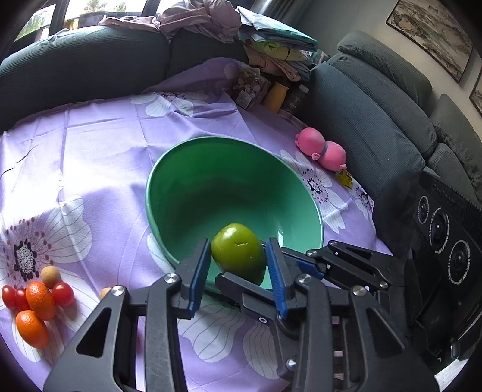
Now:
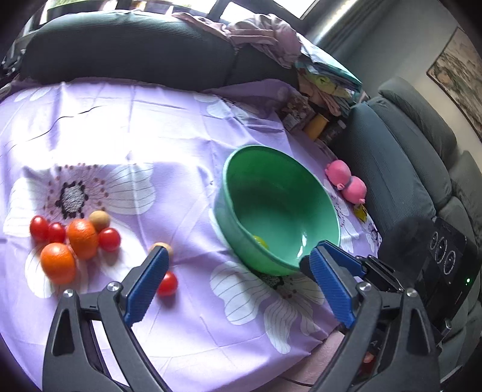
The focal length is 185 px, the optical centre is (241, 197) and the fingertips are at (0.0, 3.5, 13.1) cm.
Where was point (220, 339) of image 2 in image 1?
[199, 378]
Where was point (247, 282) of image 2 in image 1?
[210, 316]
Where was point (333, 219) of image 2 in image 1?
[308, 199]
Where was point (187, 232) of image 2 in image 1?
[129, 270]
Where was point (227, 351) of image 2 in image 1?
[210, 389]
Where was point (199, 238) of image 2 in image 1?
[142, 275]
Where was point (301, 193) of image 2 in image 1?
[264, 179]
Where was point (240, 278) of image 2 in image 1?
[200, 313]
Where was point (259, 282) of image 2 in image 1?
[226, 311]
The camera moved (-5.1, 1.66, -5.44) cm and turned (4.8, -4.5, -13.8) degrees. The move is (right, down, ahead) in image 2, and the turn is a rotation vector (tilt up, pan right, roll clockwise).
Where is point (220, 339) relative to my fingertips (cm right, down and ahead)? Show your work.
In image 1: (199, 378)
Lens distortion: too large to triangulate
Depth ≈ 14.8 cm
Right of the camera ≈ -2.1 cm
Down from the camera ≈ 14.6 cm
Offset = (right, down, depth) - fingertips = (-2.1, 14.6, 14.8) - (0.0, 3.5, 13.1) = (-2.1, 11.1, 1.7) cm
If I closed now, would that point be between the fingertips? no
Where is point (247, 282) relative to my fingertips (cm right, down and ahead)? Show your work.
In image 1: (210, 316)
Lens distortion: too large to triangulate
Depth ≈ 19.1 cm
Right of the camera ≈ 0.7 cm
Down from the camera ≈ 9.6 cm
Offset = (right, down, depth) - fingertips = (0.7, 9.6, 19.1) - (0.0, 3.5, 13.1) = (0.7, 6.1, 6.0) cm
If I closed now, would that point be between the fingertips? no
